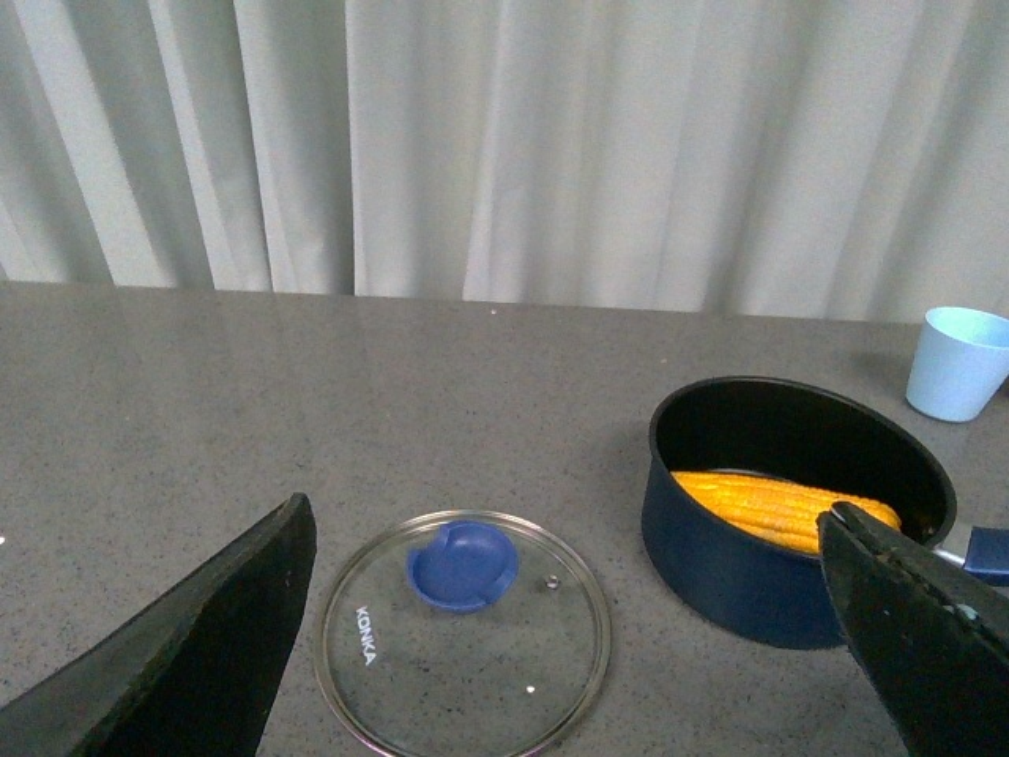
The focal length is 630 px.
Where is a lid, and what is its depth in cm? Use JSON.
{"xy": [464, 633], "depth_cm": 35.5}
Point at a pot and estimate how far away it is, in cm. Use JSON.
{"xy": [741, 568], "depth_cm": 32.7}
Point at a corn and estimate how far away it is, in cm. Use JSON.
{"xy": [774, 507], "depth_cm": 37.4}
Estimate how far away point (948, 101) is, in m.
0.61
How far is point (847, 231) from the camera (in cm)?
65.7
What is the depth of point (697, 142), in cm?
62.9
